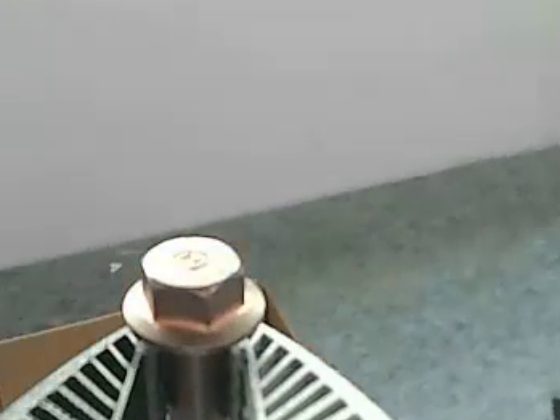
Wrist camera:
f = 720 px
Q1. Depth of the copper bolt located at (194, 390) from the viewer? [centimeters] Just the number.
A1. 11.8

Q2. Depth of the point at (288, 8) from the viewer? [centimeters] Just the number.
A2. 51.1

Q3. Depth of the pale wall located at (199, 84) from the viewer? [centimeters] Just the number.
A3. 51.1

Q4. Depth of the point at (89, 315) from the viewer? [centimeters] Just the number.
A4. 46.5

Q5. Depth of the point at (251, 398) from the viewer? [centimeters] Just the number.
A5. 10.6

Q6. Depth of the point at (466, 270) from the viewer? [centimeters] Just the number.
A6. 50.2

